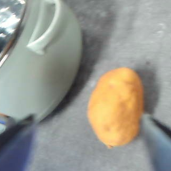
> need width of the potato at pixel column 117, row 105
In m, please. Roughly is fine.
0.07 metres
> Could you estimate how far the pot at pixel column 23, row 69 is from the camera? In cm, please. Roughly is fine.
28 centimetres
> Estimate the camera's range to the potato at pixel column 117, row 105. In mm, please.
265 millimetres
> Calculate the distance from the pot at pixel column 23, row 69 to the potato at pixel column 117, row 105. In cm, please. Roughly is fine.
12 centimetres
